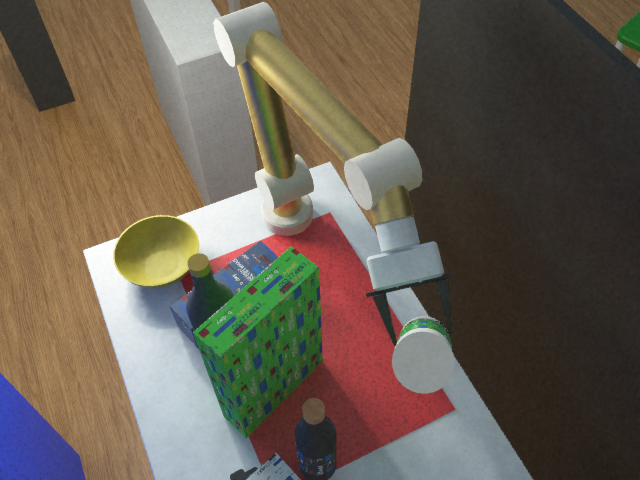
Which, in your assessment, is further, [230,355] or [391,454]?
[391,454]

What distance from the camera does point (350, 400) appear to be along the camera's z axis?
3.737 feet

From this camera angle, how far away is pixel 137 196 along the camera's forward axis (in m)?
2.588

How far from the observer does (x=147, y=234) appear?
132.0cm

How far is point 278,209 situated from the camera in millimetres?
1310

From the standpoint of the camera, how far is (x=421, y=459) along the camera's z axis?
108.1 centimetres

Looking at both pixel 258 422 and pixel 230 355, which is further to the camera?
pixel 258 422

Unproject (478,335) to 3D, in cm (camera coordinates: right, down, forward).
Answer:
(36.2, 21.8, 154.4)

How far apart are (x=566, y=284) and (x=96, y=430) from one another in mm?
1517

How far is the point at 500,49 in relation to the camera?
106.1 centimetres

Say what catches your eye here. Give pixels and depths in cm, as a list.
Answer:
- bowl (155,251): 132.1 cm

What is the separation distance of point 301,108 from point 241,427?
508 millimetres

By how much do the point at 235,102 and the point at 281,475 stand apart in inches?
50.72

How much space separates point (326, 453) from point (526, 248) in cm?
52.3

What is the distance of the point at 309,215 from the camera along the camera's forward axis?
133.1 centimetres

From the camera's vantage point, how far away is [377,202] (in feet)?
3.167

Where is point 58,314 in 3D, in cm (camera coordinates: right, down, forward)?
(-88.7, 25.3, 229.2)

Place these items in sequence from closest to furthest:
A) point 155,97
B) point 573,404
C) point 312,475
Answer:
point 312,475
point 573,404
point 155,97
